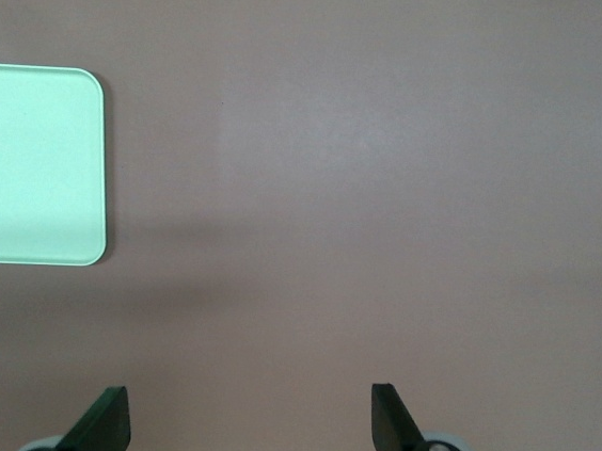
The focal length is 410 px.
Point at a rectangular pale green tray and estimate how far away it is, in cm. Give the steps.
Pixel: (20, 129)
Opposite edges: (19, 66), (19, 262)
Size in pixels = 262 - 66 = 196 px
Physical size: about 26.6 cm
Distance from the camera = focal length * physical size / size in pixels = 410 * 26.6 / 196 = 55.6 cm
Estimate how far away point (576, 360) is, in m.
0.630
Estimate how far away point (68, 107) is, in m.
0.550
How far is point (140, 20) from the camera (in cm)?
53.8
